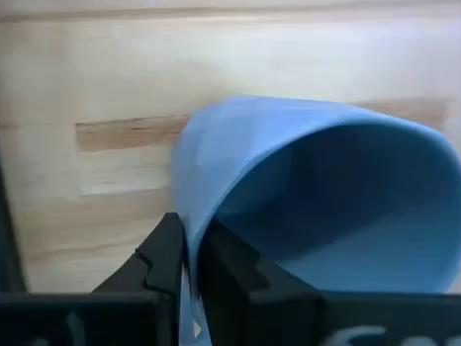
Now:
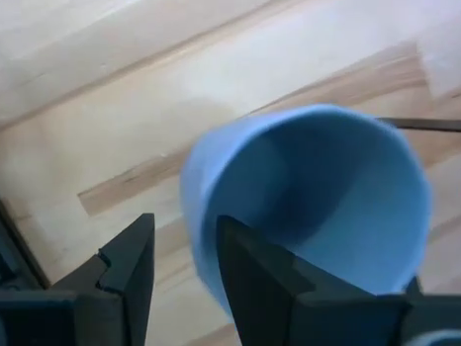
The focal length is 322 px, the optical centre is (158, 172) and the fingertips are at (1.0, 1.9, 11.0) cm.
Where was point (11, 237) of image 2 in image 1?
out of view
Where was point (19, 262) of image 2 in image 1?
out of view
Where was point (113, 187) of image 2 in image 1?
[115, 130]
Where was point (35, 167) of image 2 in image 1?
[38, 75]
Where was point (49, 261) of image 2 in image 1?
[19, 183]
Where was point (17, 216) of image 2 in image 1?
out of view
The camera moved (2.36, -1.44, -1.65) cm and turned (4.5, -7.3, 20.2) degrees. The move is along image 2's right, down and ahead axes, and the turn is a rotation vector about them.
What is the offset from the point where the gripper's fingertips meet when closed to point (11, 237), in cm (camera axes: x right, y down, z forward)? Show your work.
In image 1: out of view, so can't triangulate
Depth ~ 19.9 cm
Right of the camera = (x - centre x) * depth / focal length = (11 - 158) * 19.9 / 322 = -9.1 cm
Down from the camera = (y - centre y) * depth / focal length = (237 - 172) * 19.9 / 322 = 4.0 cm
From the fingertips = (right, down, depth) - fingertips = (-9.1, 4.0, 19.9) - (1.0, 1.9, 11.0) = (-10.1, 2.1, 8.9) cm
Between the fingers? no
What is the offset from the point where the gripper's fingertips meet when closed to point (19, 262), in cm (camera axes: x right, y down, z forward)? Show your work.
In image 1: out of view, so can't triangulate
Depth ~ 19.6 cm
Right of the camera = (x - centre x) * depth / focal length = (19 - 158) * 19.6 / 322 = -8.5 cm
Down from the camera = (y - centre y) * depth / focal length = (262 - 172) * 19.6 / 322 = 5.5 cm
From the fingertips = (right, down, depth) - fingertips = (-8.5, 5.5, 19.6) - (1.0, 1.9, 11.0) = (-9.5, 3.6, 8.6) cm
Between the fingers? no
